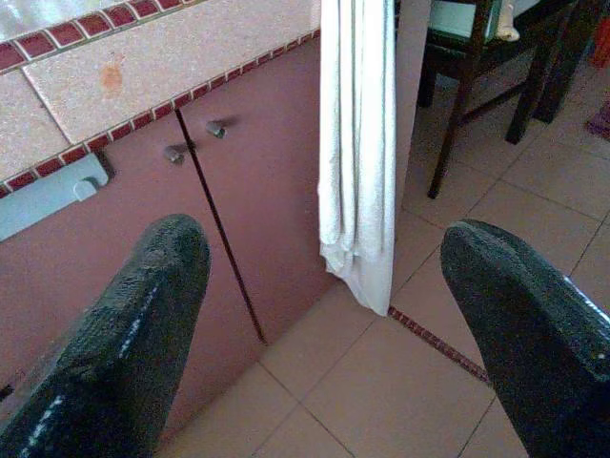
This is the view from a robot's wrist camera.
(1) Need depth of the point at 544,310 from the camera.
Solution: Approx. 0.065 metres.
(2) distance from camera to the point at 419,267?
Solution: Approx. 0.962 metres.
(3) How much distance separates the camera from the point at 479,61?
Solution: Approx. 0.819 metres.
(4) At what distance from the camera does the point at 192,279 appear?
Solution: Approx. 0.085 metres.
(5) Let me know the depth of the point at 553,380.
Solution: Approx. 0.063 metres.
(6) distance from camera to the point at 368,334?
Solution: Approx. 0.875 metres.
(7) Straight-line distance, the point at 544,310 to the point at 419,267?
Solution: Approx. 0.932 metres.
(8) What's the spatial distance between the point at 368,334 and the point at 553,380?
Solution: Approx. 0.845 metres.
